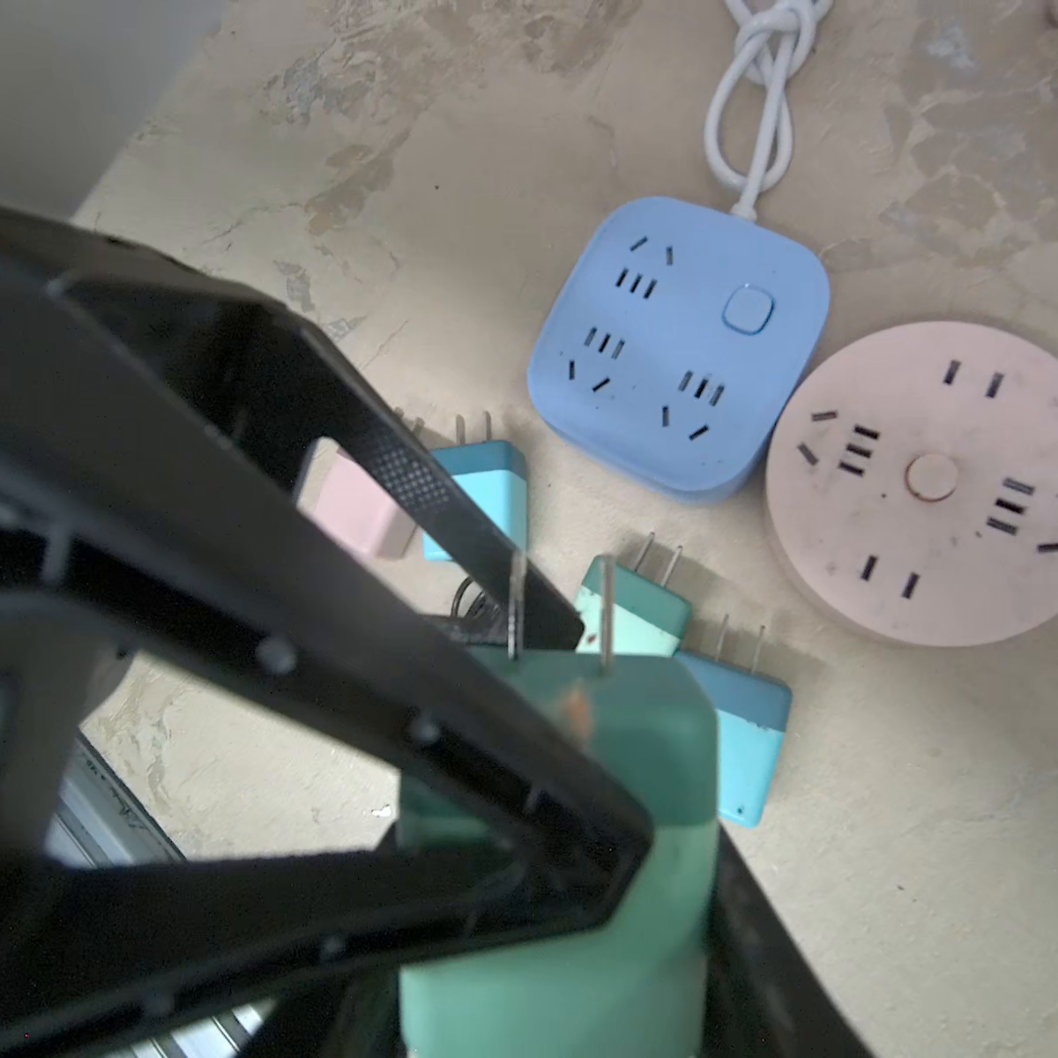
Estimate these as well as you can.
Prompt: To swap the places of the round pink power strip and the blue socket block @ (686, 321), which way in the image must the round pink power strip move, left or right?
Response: left

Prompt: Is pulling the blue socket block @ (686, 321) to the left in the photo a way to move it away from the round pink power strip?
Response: yes

